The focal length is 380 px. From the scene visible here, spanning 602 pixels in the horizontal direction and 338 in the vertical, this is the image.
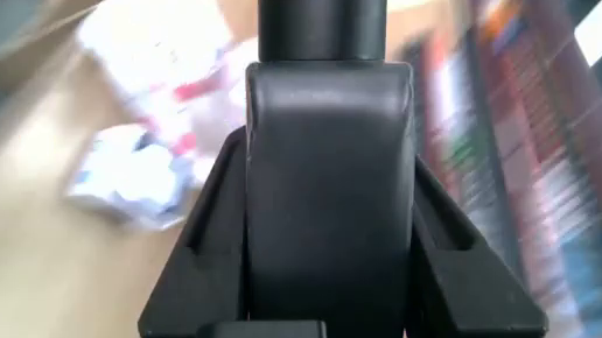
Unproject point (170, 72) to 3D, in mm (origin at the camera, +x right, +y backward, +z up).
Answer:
(-167, -475, 123)

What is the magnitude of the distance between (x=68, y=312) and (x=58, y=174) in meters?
0.153

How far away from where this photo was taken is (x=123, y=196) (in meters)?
0.437

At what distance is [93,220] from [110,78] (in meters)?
0.186

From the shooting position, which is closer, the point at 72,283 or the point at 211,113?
the point at 72,283

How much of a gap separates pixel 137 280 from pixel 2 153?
0.222 m

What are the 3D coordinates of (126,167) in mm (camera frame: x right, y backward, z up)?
(-205, -436, 2)

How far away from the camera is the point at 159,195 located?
471 millimetres

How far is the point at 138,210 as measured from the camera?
18.33 inches

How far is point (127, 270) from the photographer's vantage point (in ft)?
1.577

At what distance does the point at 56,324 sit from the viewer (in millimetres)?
393

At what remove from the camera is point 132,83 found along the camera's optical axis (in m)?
0.472

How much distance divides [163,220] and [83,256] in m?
0.102

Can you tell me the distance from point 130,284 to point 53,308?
10.0 cm

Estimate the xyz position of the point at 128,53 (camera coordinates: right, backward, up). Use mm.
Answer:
(-221, -472, 149)

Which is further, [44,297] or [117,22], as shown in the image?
[117,22]

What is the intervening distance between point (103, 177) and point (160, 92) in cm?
12.8

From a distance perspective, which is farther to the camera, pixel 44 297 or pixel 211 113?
pixel 211 113

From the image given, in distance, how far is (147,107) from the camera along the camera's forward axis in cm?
48.8

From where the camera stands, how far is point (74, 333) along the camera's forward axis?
409 mm

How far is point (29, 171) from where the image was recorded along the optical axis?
387mm
